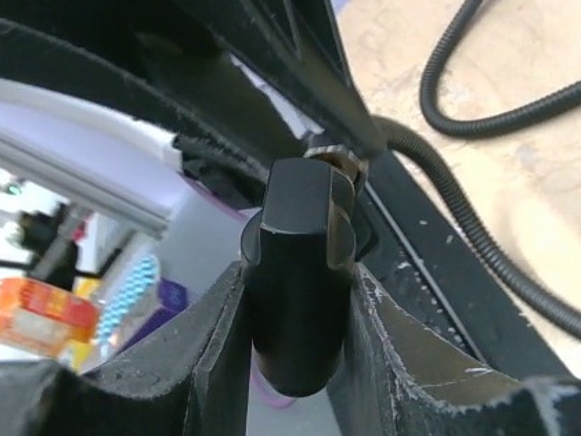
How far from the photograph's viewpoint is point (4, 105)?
0.681 meters

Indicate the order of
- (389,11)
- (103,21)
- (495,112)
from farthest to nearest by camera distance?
1. (389,11)
2. (495,112)
3. (103,21)

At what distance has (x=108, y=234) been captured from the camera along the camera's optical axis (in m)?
1.189

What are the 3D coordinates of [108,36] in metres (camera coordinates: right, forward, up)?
(-0.057, 0.171, 0.057)

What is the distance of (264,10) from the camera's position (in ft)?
0.565

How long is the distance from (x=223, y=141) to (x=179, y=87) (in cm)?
2.2

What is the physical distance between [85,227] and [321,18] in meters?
1.414

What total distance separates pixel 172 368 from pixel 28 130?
2.358ft

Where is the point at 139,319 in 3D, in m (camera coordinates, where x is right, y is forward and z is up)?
(-0.174, 0.631, -0.116)

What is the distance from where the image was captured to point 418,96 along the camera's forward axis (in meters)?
0.482

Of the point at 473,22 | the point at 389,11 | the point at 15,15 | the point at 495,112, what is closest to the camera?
the point at 15,15

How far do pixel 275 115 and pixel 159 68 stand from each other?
0.154ft

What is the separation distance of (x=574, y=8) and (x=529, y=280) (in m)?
0.211

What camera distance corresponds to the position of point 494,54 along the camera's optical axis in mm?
428

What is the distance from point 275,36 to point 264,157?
41mm

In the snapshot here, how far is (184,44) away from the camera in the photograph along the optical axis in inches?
7.60

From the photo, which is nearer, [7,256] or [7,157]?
[7,157]

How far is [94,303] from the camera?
2.950ft

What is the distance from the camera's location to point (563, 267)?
0.308m

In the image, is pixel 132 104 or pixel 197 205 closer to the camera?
pixel 132 104

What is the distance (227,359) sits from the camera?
9.0 centimetres

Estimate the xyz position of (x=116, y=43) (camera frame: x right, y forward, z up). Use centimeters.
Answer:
(-5.5, 17.2, 5.5)
